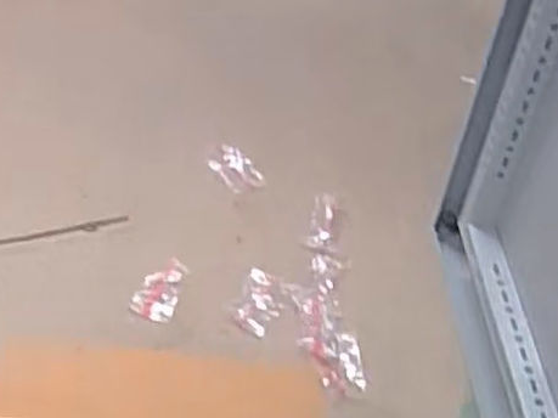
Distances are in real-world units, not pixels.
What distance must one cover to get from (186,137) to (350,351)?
408 millimetres

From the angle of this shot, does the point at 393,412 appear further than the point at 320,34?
No

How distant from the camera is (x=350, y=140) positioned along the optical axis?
1244mm

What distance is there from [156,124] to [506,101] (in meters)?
0.680

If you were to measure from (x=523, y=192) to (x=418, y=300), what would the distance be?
32.6 cm

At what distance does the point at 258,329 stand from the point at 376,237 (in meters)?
0.205

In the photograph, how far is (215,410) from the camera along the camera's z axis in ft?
2.099

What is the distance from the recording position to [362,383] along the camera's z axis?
888 mm

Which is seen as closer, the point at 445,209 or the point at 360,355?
the point at 445,209

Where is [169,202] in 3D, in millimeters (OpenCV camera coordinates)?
(-133, -8, 1036)

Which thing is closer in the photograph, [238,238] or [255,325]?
[255,325]

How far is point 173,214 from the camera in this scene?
3.359 feet

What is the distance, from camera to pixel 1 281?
92.9cm

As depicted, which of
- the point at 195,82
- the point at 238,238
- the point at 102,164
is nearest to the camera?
the point at 238,238

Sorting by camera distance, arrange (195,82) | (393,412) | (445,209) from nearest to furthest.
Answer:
(445,209)
(393,412)
(195,82)

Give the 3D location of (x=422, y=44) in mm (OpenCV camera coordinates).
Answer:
(205, -237, 1251)

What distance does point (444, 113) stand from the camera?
1216mm

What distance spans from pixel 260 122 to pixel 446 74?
0.886ft

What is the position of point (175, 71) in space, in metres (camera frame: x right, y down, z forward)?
(-0.153, -0.203, 1.256)

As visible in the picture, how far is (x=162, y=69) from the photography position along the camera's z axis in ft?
4.108

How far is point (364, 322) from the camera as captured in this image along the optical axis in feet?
3.076

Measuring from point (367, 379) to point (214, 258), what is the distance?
22.0cm

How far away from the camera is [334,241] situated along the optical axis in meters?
1.016
